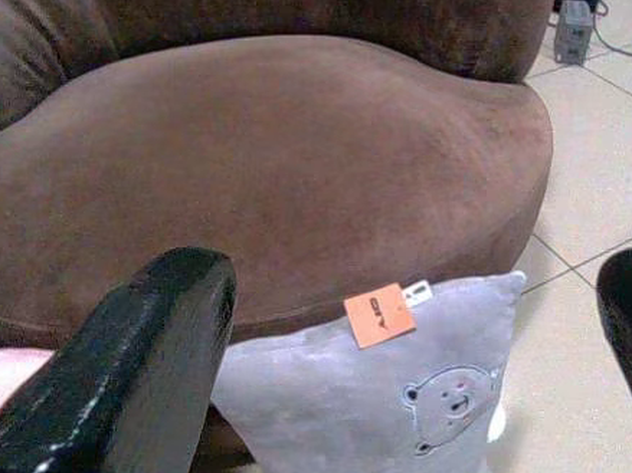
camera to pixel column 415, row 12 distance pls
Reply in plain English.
The z-distance from the camera to pixel column 415, row 12 is 82.1cm.
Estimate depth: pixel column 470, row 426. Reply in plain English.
Pixel column 470, row 426 has a depth from the camera of 51.8cm.
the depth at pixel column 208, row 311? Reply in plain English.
Pixel column 208, row 311 appears at a camera distance of 9.1cm.
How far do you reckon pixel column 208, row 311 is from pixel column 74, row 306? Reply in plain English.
Measured point to point, pixel column 208, row 311 and pixel column 74, row 306 are 52.5cm apart.
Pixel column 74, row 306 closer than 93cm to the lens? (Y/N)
Y
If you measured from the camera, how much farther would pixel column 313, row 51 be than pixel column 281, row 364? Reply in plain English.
Relative to the camera, pixel column 313, row 51 is deeper than pixel column 281, row 364 by 36.8cm.
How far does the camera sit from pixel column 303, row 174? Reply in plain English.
Along the camera's viewing axis, pixel column 303, row 174 is 62.5cm out.
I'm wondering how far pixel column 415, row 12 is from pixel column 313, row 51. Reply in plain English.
Straight-line distance, pixel column 313, row 51 to pixel column 415, row 12: 15.7cm.
